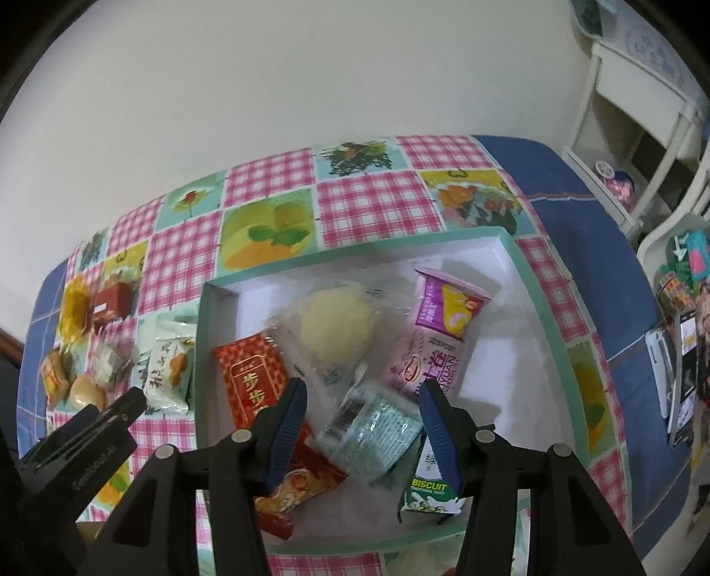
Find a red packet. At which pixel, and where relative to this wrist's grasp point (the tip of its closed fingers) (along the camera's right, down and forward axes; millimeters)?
[253,377], offset (-86, 15, 72)

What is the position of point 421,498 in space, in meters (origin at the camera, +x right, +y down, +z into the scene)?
(0.039, 0.119, 0.141)

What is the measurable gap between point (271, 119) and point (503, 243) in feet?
1.085

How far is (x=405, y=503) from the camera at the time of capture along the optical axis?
0.143 meters

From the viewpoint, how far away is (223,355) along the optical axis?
0.210 m

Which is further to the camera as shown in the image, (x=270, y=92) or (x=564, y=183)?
(x=564, y=183)

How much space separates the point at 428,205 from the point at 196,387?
0.288 metres

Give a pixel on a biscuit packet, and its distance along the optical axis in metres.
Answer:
[433,488], 0.143 metres

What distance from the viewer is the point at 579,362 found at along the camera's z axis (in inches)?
7.67

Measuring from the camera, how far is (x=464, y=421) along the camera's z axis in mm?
80

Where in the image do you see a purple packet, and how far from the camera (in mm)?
(439,332), 173 mm

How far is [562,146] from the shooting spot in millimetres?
364

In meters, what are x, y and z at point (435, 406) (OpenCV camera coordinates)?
(0.027, 0.034, 0.090)

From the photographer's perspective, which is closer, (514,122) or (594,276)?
(594,276)

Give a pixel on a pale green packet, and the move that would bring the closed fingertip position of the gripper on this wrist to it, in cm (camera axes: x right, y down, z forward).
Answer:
(377,432), offset (1.0, 4.0, 3.1)

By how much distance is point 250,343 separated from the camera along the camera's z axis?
0.696 ft

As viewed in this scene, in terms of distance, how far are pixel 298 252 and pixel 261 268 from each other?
0.159 feet

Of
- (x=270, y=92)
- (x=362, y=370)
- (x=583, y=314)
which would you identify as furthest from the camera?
(x=270, y=92)

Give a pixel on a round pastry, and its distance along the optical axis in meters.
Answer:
[335,324], 0.185 meters

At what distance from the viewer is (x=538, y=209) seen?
276 mm

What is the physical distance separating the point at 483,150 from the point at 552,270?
0.219 meters

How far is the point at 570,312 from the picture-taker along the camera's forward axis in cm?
21.8

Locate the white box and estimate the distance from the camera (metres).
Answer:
[510,248], 0.226 metres
